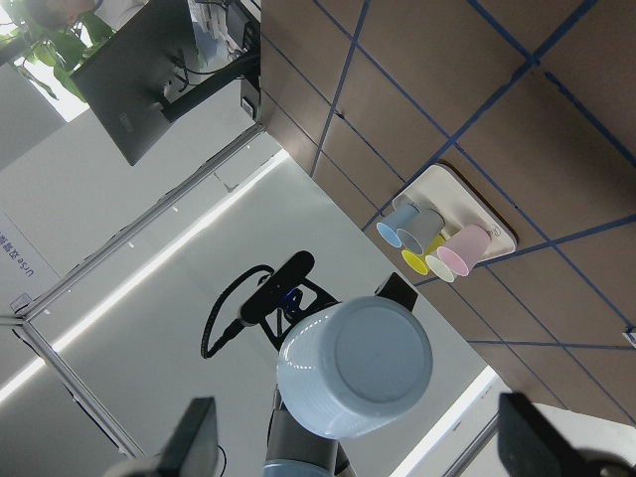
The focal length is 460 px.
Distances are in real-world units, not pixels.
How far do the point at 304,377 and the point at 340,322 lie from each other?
4.8cm

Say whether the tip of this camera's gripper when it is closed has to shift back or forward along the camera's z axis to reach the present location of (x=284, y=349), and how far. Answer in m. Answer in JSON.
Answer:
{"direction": "forward", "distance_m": 0.189}

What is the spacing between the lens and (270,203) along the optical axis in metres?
2.590

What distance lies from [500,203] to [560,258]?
0.446ft

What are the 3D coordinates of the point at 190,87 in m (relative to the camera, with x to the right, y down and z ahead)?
(-0.366, -0.426, 1.305)

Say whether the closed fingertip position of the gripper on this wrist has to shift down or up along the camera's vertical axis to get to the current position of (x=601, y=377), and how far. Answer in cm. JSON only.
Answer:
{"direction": "down", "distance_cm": 23.0}

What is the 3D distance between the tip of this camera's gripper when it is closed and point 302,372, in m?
0.133

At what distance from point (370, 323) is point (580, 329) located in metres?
0.795

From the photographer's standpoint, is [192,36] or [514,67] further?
[192,36]

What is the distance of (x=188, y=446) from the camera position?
11.7 cm

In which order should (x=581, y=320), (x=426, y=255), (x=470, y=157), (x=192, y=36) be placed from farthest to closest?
1. (x=192, y=36)
2. (x=426, y=255)
3. (x=581, y=320)
4. (x=470, y=157)

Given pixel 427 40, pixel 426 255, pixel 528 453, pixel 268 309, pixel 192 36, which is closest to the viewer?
pixel 528 453

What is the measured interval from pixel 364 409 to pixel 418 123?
25.85 inches

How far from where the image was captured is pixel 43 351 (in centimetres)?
130.3

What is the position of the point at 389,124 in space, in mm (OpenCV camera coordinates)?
(134, -221, 899)

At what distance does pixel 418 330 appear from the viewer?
0.867 ft

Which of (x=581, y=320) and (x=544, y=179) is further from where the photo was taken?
(x=581, y=320)

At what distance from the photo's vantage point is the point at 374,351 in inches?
10.27

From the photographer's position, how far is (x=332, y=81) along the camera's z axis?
95.4 cm

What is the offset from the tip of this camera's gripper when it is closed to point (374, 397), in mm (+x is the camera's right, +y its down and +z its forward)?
(18, 30, 96)

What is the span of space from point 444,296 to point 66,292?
1124 mm

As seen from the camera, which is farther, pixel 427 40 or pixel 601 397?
pixel 601 397

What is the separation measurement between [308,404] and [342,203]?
1.166 m

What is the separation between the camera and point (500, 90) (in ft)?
2.043

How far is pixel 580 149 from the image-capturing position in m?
0.588

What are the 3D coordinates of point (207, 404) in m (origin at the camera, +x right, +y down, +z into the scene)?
(-0.034, 0.050, 0.138)

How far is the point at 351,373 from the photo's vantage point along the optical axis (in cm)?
25.8
